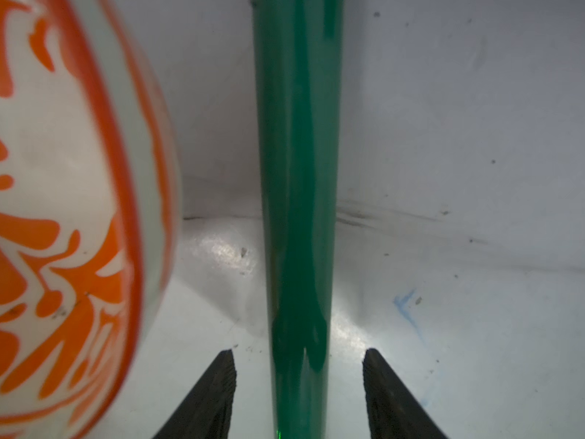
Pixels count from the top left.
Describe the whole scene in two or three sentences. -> A glossy green rod runs down the middle of a scuffed, whitish surface, between two dark gripper fingertips at the bottom edge. On the left, part of a white bowl with an orange pattern is in view. The surface has dark specks, a smudgy line across it and a few small blue marks.
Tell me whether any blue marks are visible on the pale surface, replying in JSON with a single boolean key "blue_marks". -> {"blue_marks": true}
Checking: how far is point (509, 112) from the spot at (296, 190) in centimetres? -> 7.1
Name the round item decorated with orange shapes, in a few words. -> A patterned bowl
